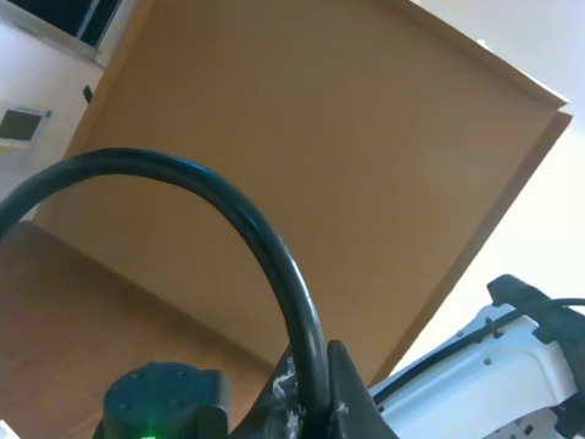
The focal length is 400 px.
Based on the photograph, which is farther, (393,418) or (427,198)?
(427,198)

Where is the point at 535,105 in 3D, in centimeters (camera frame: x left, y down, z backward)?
(-45.6, -21.4, -70.4)

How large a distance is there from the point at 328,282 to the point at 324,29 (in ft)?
1.640

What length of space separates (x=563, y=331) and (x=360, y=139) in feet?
1.930

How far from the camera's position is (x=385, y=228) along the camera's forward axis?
2.555 ft

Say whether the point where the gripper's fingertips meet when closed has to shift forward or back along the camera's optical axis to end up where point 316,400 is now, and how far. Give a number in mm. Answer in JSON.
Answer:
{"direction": "back", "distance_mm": 26}

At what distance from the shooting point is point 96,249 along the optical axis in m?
0.909

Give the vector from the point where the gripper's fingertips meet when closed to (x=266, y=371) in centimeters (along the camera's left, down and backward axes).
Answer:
(6.1, 28.9, -75.2)

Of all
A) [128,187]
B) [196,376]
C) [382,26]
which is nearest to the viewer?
[196,376]

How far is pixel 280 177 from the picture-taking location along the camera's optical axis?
81.1cm

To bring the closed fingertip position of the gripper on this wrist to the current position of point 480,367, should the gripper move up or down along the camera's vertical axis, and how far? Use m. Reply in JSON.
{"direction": "down", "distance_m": 0.065}

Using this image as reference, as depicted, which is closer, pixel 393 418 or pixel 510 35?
pixel 393 418

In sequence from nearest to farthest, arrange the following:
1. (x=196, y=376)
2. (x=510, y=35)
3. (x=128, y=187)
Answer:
(x=196, y=376), (x=128, y=187), (x=510, y=35)

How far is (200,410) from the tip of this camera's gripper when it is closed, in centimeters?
16.0

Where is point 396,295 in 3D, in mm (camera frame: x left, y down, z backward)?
(-211, 154, -785)

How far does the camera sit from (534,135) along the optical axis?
709mm

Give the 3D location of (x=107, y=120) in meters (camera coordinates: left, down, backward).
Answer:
(0.388, -0.210, -0.866)

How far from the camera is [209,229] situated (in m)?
0.857

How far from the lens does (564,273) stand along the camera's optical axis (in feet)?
6.163

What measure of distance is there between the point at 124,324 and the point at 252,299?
24.9 cm

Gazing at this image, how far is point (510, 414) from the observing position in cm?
25.3

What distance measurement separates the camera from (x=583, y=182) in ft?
5.977

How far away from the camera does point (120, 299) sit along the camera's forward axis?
81.0cm

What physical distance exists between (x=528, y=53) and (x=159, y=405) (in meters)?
2.133

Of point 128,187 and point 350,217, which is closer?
point 350,217

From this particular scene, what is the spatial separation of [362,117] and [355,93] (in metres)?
0.049

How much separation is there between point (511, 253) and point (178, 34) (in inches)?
70.94
